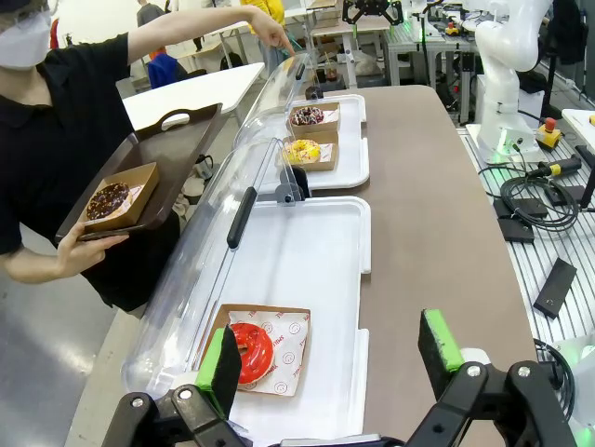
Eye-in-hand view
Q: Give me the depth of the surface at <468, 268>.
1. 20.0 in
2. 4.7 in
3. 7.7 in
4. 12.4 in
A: 1
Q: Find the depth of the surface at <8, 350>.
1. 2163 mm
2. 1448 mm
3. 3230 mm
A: 2
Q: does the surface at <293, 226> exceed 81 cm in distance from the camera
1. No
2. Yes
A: 1
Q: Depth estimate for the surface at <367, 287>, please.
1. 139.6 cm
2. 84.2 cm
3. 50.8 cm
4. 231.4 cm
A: 3
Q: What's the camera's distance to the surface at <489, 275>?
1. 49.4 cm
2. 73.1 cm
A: 1
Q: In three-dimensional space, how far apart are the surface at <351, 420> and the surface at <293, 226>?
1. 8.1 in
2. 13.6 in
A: 2
